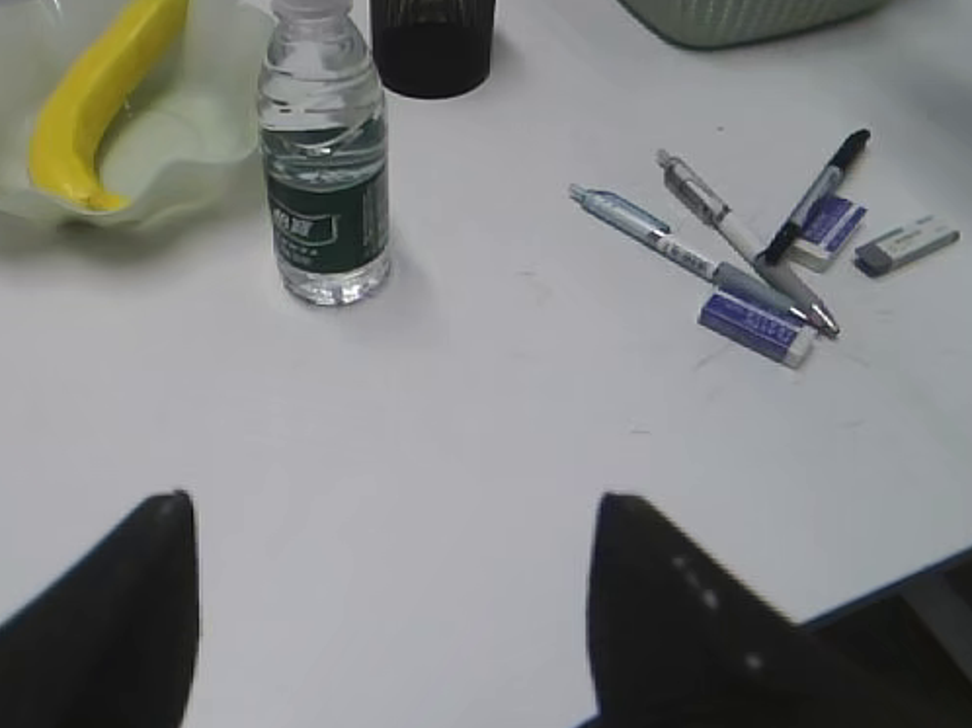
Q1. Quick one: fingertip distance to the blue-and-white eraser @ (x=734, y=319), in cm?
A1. 37.9

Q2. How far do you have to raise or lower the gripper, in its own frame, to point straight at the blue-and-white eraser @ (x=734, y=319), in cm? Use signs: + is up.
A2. -9.4

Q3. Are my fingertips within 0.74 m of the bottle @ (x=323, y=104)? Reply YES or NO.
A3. YES

